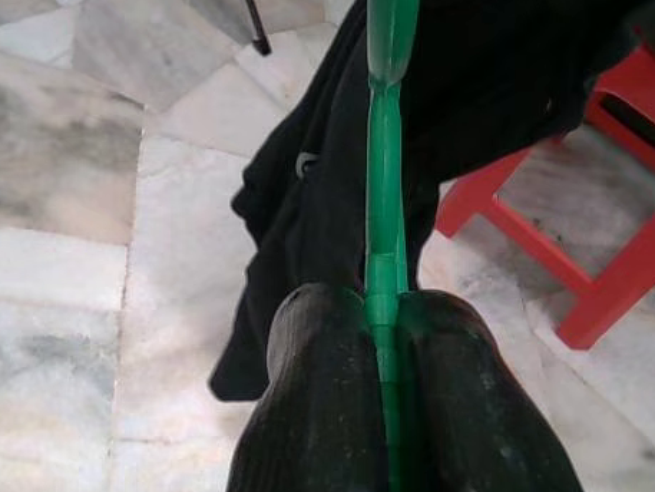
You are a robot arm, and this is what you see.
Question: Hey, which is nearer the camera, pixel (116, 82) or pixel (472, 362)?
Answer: Pixel (472, 362).

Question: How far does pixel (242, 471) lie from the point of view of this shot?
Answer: Roughly 6.1 cm.

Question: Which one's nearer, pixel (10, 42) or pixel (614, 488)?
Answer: Pixel (614, 488).

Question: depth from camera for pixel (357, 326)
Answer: Roughly 7.9 cm.

